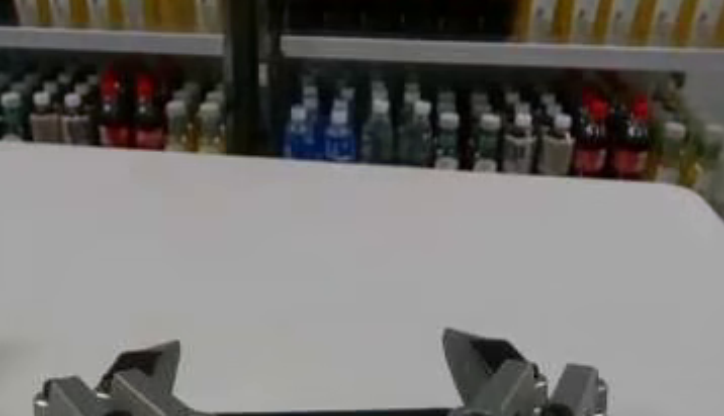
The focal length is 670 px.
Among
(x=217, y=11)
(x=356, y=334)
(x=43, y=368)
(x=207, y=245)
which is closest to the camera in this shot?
(x=43, y=368)

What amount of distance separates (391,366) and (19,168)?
0.39 m

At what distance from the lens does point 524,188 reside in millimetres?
587

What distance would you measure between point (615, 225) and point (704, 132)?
0.93 metres

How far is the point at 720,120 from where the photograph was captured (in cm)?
145.9

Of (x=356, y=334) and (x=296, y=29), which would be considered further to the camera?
(x=296, y=29)

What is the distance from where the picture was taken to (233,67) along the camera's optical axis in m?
1.19

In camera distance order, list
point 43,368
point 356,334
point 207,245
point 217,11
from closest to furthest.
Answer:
1. point 43,368
2. point 356,334
3. point 207,245
4. point 217,11

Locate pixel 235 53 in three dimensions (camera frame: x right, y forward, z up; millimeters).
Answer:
(-228, 1181, 276)

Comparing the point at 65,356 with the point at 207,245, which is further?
the point at 207,245

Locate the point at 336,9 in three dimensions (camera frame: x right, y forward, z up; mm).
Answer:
(-51, 1264, 375)

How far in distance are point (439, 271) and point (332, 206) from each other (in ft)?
0.37

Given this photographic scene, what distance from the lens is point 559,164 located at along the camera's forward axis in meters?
1.35

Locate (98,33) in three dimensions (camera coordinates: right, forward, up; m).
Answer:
(-0.508, 1.243, 0.336)

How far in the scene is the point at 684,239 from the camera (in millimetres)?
527

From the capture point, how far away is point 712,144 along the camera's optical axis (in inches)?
52.52

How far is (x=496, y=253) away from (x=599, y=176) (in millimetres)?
959

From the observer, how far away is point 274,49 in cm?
121.8

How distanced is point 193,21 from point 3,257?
0.91 meters

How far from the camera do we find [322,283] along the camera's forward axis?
17.60 inches

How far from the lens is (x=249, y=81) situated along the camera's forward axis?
1.22m

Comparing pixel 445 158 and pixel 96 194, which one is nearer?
pixel 96 194

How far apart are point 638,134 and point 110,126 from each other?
40.76 inches
